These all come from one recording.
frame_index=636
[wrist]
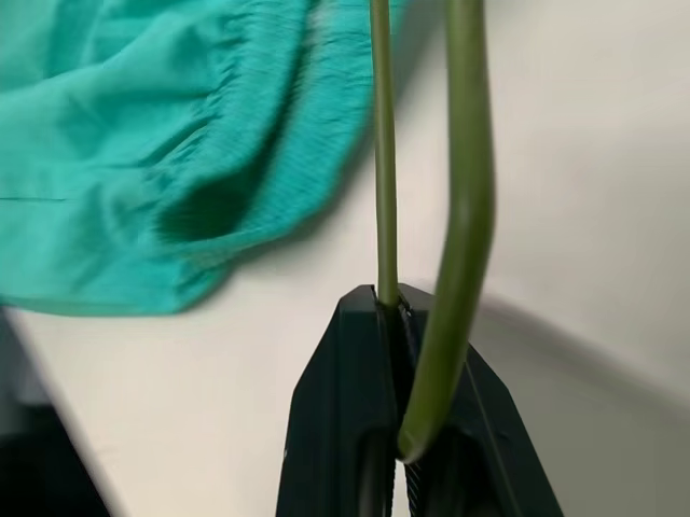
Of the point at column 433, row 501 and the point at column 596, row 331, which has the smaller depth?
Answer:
The point at column 433, row 501.
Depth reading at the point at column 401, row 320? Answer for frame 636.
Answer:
75 mm.
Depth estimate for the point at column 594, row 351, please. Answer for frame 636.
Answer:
89 mm.
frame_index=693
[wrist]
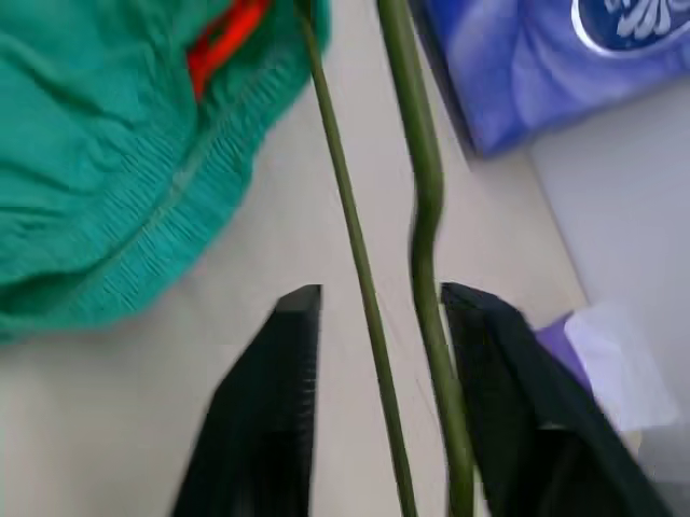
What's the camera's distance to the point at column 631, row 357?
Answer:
384 mm.
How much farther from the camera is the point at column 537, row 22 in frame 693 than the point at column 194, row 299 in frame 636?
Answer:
255 mm.
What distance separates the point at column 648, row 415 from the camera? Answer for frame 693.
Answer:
379 mm.
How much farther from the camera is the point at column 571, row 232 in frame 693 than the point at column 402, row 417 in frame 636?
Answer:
521 mm.
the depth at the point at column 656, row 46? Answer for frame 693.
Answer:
379 mm.
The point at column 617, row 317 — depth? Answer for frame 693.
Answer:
382 mm.
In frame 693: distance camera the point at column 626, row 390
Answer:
380 mm.
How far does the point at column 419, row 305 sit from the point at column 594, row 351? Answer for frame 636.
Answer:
44 mm.
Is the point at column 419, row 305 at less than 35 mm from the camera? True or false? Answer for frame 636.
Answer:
False.
